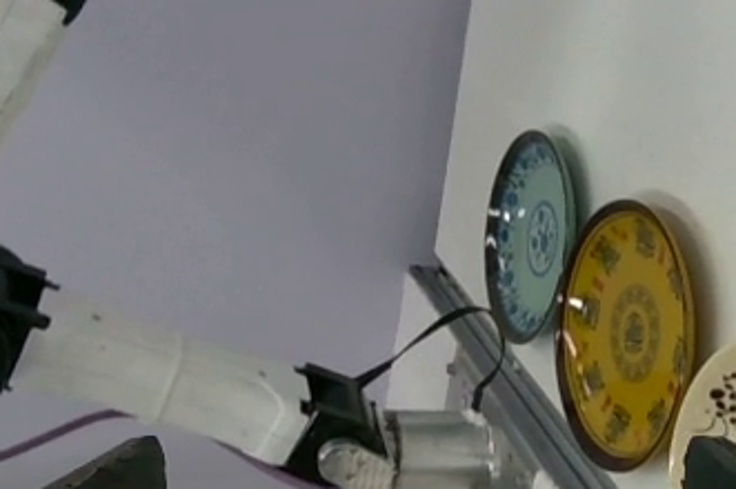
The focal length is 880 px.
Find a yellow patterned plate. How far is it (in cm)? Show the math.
Position in the image: (625, 343)
Edges: (625, 201), (625, 470)
Size in the image = 470 − 201 = 269 px
Actual size ≈ 14.7 cm
Distance from the camera = focal length × actual size / size in the image = 880 × 14.7 / 269 = 48.1 cm
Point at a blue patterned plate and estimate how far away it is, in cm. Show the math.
Position in the image: (532, 223)
Edges: (518, 341), (541, 134)
Size in the image = √((541 − 518)² + (341 − 134)²) = 208 px
Actual size ≈ 14.7 cm
Distance from the camera = focal length × actual size / size in the image = 880 × 14.7 / 208 = 62.2 cm
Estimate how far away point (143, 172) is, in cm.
83.4
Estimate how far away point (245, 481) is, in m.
0.938
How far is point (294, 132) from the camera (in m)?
0.852
